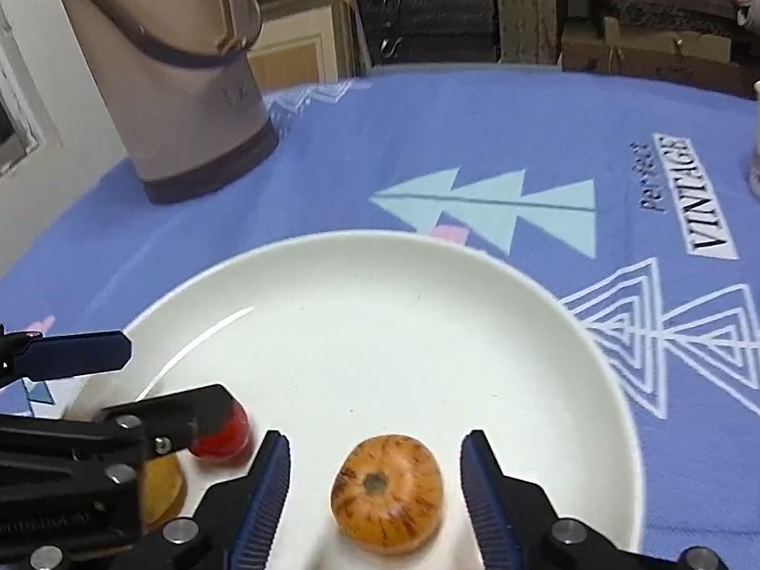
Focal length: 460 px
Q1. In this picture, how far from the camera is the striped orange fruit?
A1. 14.3 cm.

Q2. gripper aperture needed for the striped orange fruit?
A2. 3.8 cm.

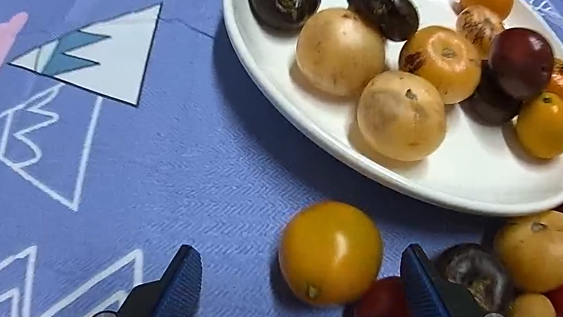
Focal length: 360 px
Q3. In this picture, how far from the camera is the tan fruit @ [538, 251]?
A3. 12.6 cm.

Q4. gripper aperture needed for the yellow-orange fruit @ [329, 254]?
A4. 3.8 cm.

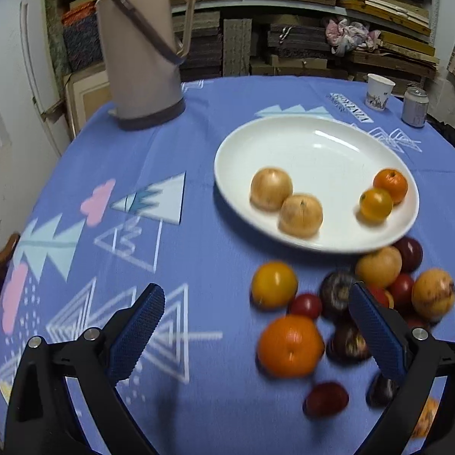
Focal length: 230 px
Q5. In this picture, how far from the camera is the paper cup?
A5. 44.9 cm.

